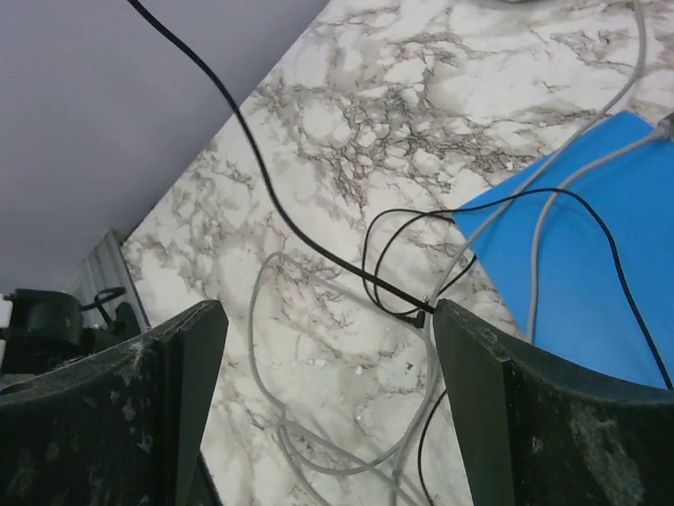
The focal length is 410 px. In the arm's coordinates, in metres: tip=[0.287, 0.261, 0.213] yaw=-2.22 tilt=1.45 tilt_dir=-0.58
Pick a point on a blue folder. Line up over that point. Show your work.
Blue folder: at (586, 324)
Going straight down, the gripper lands at: (471, 411)
Offset right in the image: about 0.087 m
Offset up in the image: about 0.041 m
Image right, in the arm's axes = (cos(yaw), sin(yaw)) = (cos(-2.22), sin(-2.22)) = (-0.605, -0.797)
Image up, in the arm's axes = (-sin(yaw), cos(yaw)) = (0.797, -0.605)
Move = offset right * image right + offset up * image up = 0.087 * (-0.605, -0.797) + 0.041 * (0.797, -0.605) = (-0.020, -0.094) m
New position = tip + move = (0.287, 0.261) + (-0.020, -0.094) = (0.267, 0.167) m
Distance to move = sqrt((-0.020)^2 + (-0.094)^2) = 0.096 m
Lined up already (within 0.02 m)? 0.096 >= 0.02, so no
